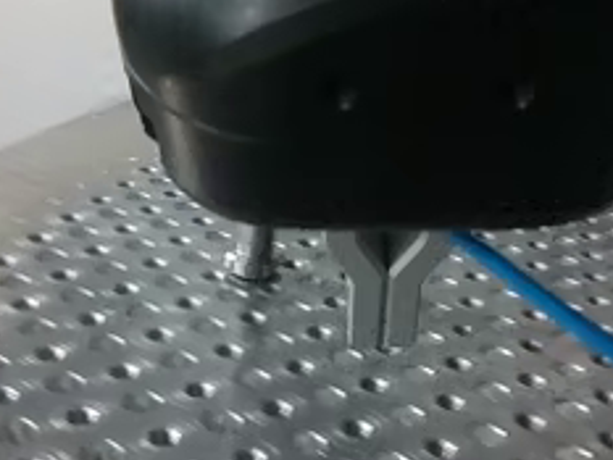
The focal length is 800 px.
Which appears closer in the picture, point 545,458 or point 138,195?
point 545,458

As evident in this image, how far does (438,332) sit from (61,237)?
0.417ft

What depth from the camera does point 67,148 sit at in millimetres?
349

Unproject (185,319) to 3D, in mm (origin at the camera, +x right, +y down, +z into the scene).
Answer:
(-34, 25, 226)

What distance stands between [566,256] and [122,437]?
7.38 inches

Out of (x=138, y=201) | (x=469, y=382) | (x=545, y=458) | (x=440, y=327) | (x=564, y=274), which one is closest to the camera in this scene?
(x=545, y=458)

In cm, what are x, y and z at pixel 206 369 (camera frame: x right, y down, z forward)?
(-2.6, 3.6, 20.3)

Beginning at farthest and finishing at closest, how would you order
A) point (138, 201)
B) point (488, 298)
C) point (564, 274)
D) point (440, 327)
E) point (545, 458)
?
point (138, 201)
point (564, 274)
point (488, 298)
point (440, 327)
point (545, 458)

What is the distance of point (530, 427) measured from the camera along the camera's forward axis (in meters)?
0.198

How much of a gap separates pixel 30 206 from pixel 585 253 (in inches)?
8.09

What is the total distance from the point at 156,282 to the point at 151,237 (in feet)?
0.109

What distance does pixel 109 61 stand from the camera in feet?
4.190

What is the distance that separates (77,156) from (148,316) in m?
0.141

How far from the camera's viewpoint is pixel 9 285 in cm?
23.8

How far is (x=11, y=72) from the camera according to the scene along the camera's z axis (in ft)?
4.380

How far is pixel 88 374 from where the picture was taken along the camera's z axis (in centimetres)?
19.5

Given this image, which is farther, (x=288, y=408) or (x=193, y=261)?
(x=193, y=261)

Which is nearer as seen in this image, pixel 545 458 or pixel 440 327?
pixel 545 458

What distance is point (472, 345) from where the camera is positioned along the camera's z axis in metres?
0.228

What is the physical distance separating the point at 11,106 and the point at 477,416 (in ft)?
4.275

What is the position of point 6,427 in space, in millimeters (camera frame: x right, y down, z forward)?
(-66, 43, 175)

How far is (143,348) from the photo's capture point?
0.209 metres

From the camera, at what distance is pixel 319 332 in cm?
22.8
